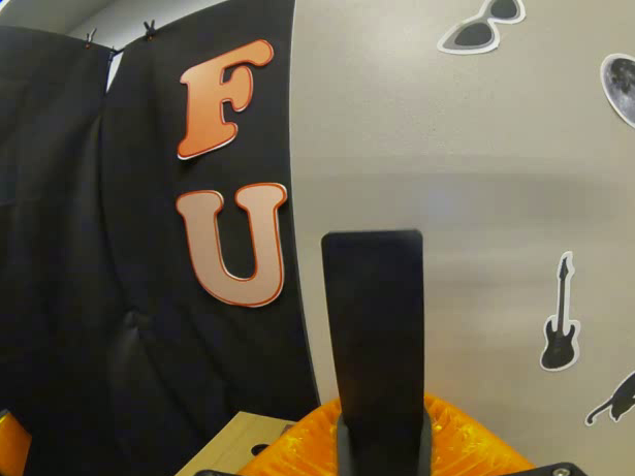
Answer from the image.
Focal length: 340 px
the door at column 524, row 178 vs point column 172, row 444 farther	point column 172, row 444
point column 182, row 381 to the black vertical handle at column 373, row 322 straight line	83.3 centimeters
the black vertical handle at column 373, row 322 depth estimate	10.2 centimeters
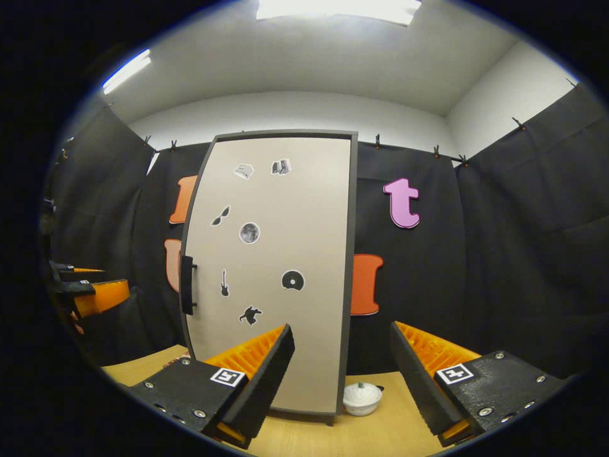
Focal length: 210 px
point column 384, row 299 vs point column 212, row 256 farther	point column 384, row 299
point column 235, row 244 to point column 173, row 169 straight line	99.1 centimeters
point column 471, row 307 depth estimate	62.0 centimeters
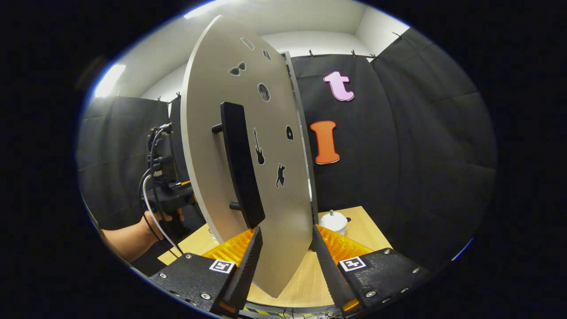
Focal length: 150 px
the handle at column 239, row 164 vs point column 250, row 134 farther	point column 250, row 134
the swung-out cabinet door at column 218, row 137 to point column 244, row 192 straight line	7.5 centimeters
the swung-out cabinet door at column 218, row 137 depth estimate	14.4 centimeters
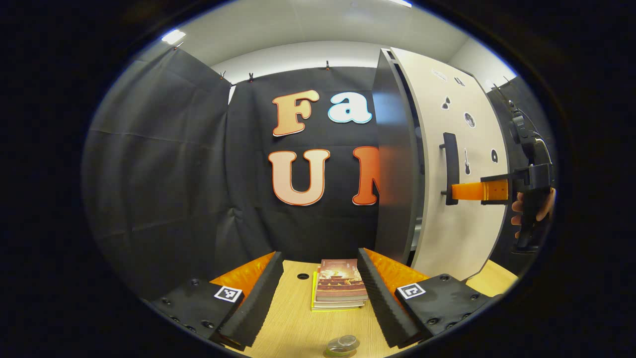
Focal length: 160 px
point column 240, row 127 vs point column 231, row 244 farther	point column 240, row 127
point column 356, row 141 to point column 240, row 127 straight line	66.6 centimeters
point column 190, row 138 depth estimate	55.0 centimeters
